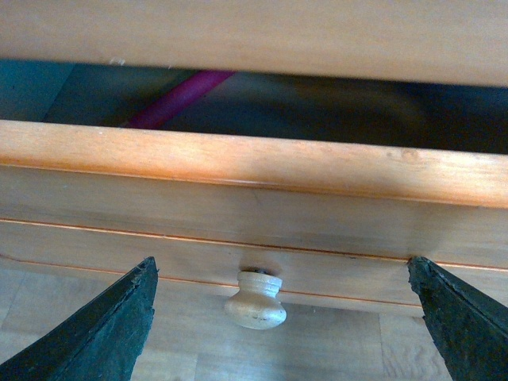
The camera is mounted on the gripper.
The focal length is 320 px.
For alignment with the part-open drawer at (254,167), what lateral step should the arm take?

0.8 cm to the left

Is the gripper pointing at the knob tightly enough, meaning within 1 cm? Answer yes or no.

No

